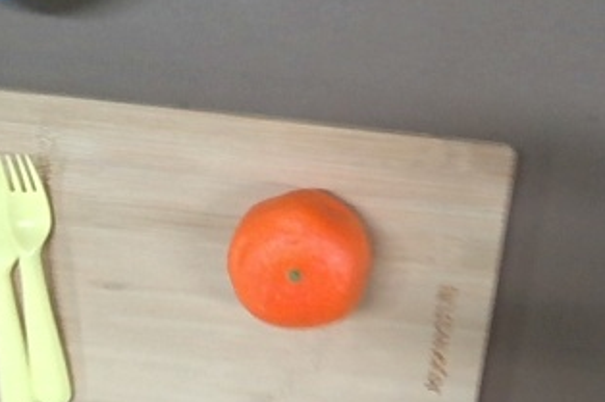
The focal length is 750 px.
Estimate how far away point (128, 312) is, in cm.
44.5
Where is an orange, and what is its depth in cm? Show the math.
Position in the image: (301, 247)
Opposite edges: (228, 257), (370, 257)
Span in pixels = 370 - 228 = 142 px
True span ≈ 7.4 cm
Distance from the camera = focal length · true span / span in pixels = 750 · 7.4 / 142 = 39.1 cm
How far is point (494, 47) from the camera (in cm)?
40.7
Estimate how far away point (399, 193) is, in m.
0.420
